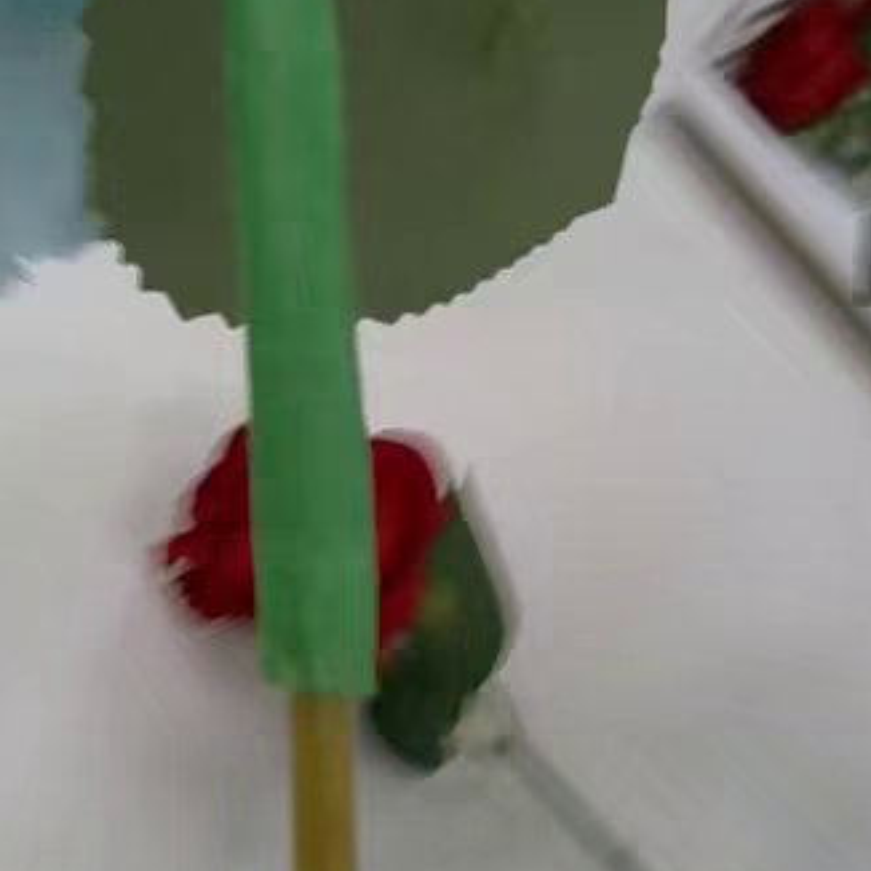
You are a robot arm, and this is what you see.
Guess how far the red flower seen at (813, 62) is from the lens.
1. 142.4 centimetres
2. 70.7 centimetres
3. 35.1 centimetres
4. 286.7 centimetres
2

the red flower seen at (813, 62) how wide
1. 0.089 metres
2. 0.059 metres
1

